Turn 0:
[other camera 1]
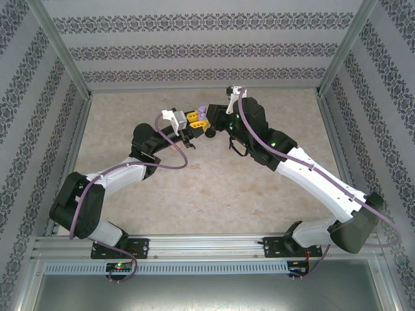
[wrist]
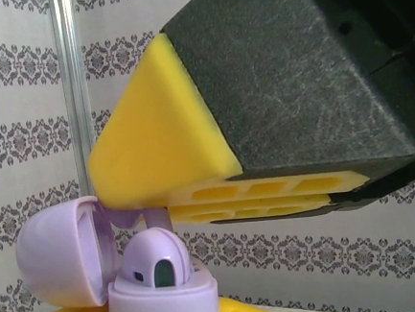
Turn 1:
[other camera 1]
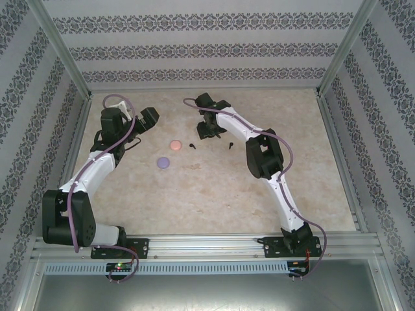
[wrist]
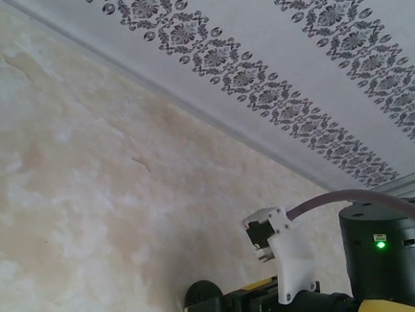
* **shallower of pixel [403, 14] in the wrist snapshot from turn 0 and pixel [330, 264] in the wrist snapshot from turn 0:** Pixel [403, 14] in the wrist snapshot from turn 0
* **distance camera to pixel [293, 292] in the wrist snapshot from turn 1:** 30 centimeters
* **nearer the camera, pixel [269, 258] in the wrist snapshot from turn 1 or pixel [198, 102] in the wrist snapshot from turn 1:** Pixel [269, 258] in the wrist snapshot from turn 1
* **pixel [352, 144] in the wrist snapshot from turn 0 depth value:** 7 centimeters
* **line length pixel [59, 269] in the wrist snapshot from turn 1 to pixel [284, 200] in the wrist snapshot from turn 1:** 43 centimeters
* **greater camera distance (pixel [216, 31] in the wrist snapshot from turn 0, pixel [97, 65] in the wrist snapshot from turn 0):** Pixel [97, 65] in the wrist snapshot from turn 0
